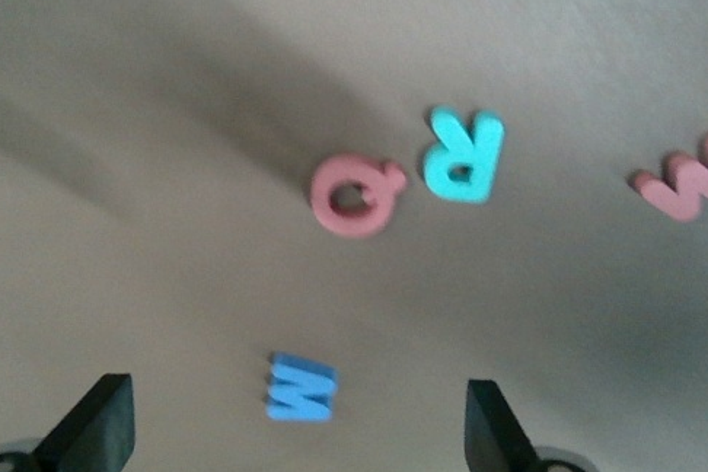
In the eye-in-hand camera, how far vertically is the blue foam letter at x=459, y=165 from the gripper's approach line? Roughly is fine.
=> 0.07 meters up
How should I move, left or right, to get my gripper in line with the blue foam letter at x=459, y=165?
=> Right
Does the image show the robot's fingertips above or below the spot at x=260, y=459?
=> Above
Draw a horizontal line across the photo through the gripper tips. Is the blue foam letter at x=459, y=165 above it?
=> Yes
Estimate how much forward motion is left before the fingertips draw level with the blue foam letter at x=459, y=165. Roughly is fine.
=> 0.06 meters
